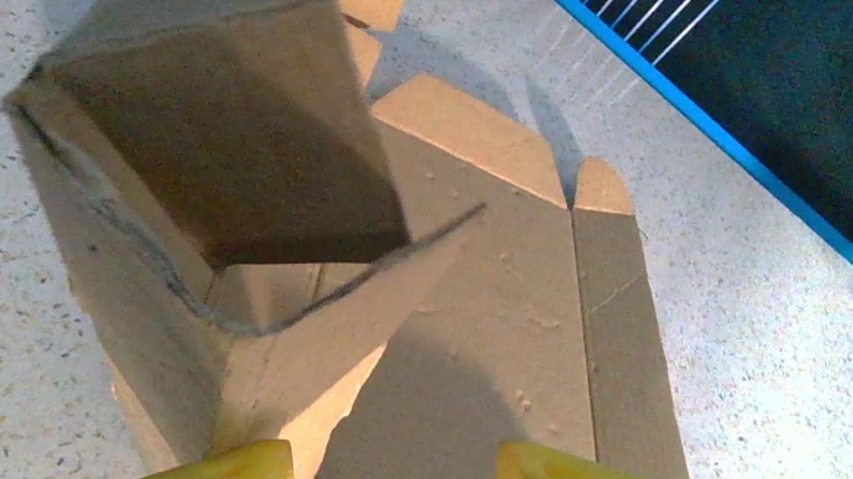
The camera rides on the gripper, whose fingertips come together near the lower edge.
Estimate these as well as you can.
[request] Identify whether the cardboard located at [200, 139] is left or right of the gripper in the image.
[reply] left
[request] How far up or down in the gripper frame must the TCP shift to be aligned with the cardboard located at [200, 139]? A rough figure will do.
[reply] up: 56 mm
